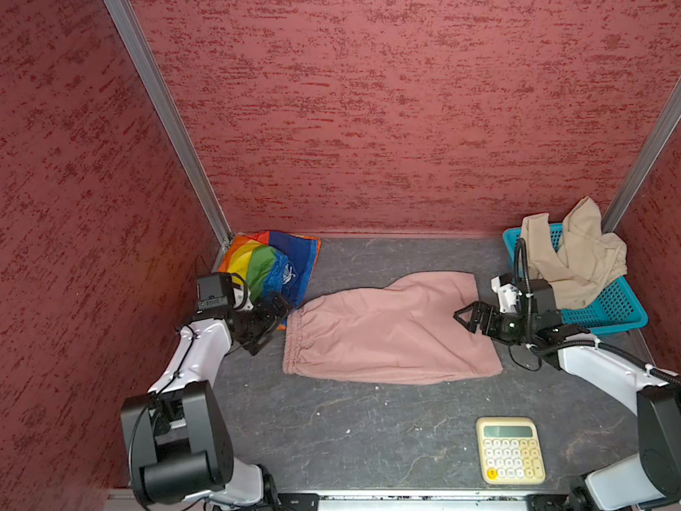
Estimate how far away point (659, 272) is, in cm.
102.2
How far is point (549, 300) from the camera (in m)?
0.722
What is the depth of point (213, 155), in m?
1.062
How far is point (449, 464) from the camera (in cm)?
81.7
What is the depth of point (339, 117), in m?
0.969
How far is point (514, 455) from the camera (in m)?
0.811
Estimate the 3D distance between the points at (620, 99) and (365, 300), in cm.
79.9
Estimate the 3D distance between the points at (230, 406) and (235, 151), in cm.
65.1
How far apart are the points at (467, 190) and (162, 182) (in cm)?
79.9
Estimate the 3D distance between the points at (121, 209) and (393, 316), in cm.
65.0
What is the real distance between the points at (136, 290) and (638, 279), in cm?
126.9
